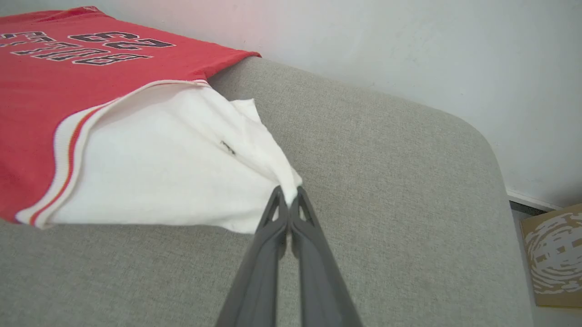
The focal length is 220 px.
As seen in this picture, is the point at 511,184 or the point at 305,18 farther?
the point at 511,184

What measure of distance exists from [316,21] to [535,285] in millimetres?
872

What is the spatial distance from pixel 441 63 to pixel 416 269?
1.251ft

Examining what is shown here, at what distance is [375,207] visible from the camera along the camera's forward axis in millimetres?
229

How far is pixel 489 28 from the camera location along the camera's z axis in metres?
0.334

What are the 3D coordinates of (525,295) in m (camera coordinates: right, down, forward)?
(0.236, 0.116, 0.212)

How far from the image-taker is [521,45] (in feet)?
1.115

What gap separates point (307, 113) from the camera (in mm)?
291

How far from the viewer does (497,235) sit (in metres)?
0.239

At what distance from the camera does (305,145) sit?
0.849 feet

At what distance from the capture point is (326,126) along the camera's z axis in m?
0.281

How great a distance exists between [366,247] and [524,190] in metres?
0.700

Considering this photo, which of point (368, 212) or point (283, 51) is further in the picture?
point (283, 51)

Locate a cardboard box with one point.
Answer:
[555, 254]

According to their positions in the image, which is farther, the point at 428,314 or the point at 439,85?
the point at 439,85

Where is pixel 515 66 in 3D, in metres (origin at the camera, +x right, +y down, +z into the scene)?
(0.386, -0.198, 0.365)

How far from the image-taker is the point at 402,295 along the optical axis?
194 millimetres

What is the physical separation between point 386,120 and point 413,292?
0.699 ft
